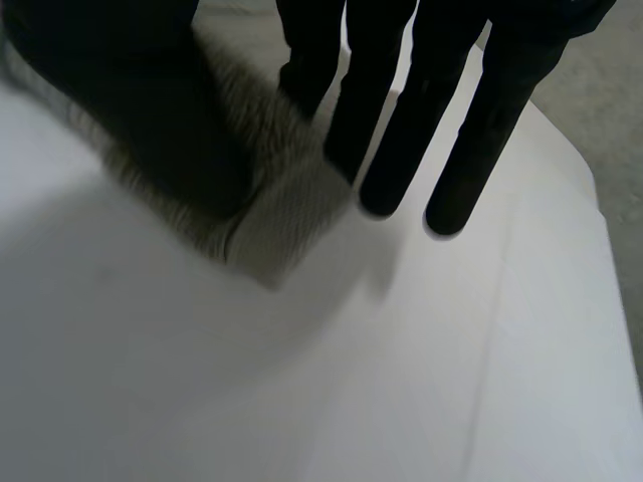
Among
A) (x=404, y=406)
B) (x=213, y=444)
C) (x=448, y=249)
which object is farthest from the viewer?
(x=448, y=249)

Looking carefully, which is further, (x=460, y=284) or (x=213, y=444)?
(x=460, y=284)

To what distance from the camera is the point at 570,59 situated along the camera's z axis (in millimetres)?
517

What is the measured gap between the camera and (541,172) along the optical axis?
37.7 centimetres

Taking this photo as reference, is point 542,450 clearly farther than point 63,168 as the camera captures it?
Yes

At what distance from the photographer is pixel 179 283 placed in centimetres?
12.0

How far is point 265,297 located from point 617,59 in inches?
23.25

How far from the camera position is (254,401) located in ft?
0.374

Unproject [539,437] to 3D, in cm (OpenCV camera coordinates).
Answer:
(9.9, 8.9, 17.6)

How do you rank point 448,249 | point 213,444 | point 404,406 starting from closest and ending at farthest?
point 213,444 < point 404,406 < point 448,249

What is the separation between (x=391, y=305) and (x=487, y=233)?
110mm

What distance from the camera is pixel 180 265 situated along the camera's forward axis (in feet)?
0.404

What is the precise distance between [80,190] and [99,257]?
0.87 inches

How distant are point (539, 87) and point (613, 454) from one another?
497 millimetres

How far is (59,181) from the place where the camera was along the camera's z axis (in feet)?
0.379

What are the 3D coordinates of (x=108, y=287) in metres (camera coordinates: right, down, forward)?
(-0.058, 0.014, 0.108)

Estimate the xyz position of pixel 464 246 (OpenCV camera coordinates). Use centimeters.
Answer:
(8.1, 0.5, 21.9)

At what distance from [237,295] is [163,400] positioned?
0.125 ft

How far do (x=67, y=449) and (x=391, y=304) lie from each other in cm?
11.9

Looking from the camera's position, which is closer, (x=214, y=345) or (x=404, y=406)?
(x=214, y=345)

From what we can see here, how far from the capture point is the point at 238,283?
0.130m

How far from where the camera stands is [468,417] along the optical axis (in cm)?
15.8

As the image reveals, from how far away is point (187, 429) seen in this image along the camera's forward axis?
0.101 metres
